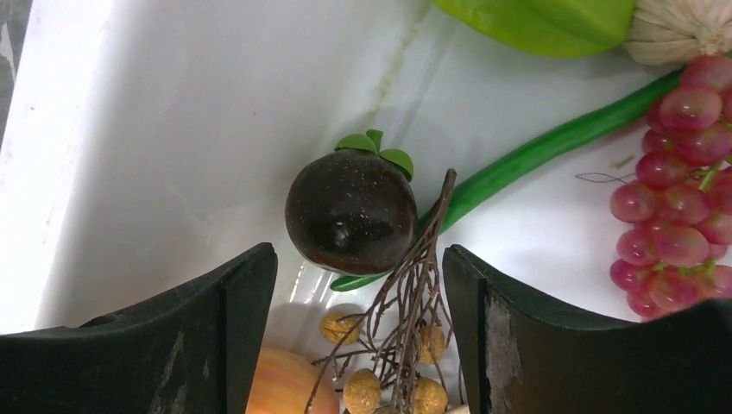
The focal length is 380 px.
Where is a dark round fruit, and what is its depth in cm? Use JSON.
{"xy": [351, 206], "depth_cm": 15.9}
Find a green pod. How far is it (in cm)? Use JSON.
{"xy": [547, 28], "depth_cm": 15.5}
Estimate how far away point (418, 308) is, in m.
0.198
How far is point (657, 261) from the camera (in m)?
0.176
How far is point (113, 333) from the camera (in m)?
0.062
